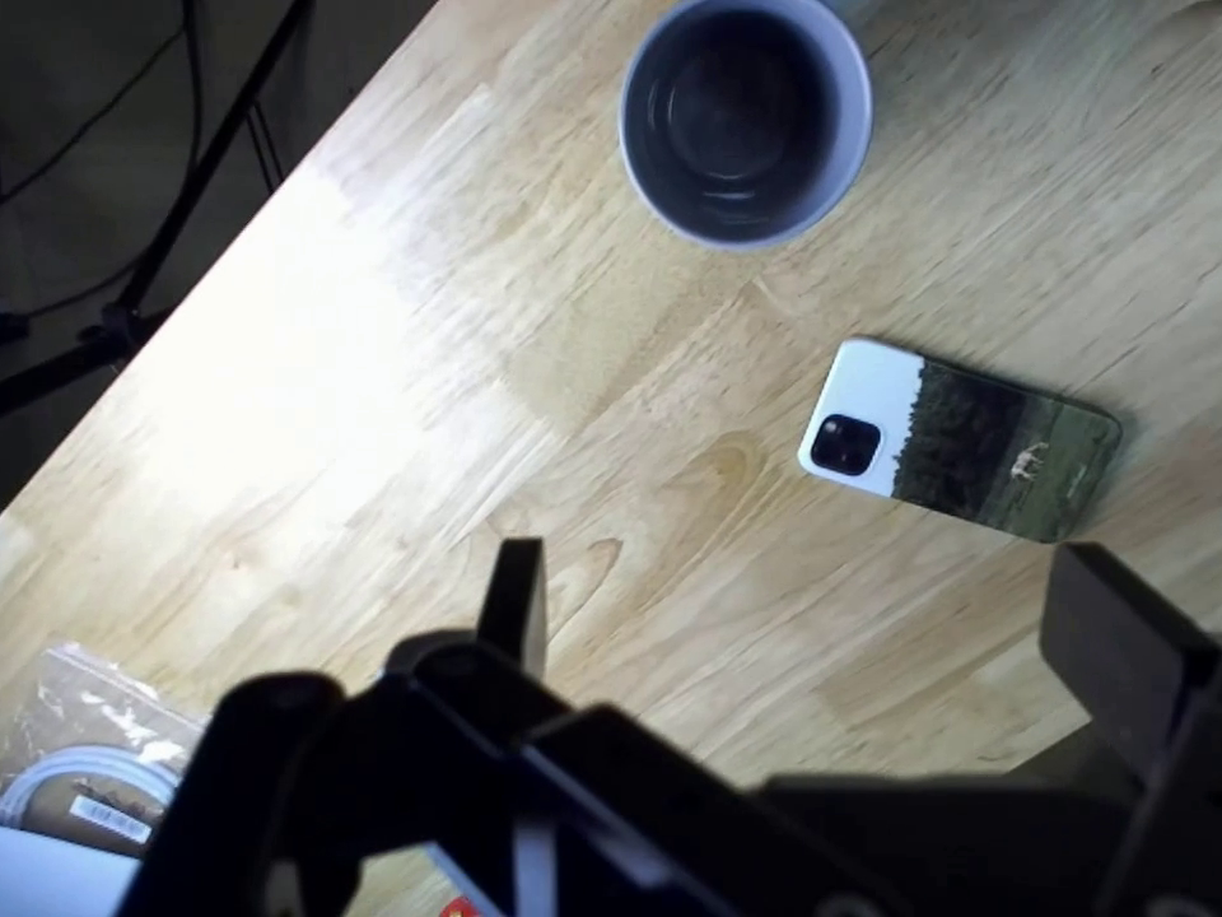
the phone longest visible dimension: 14.9 cm
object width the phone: 7.3 cm
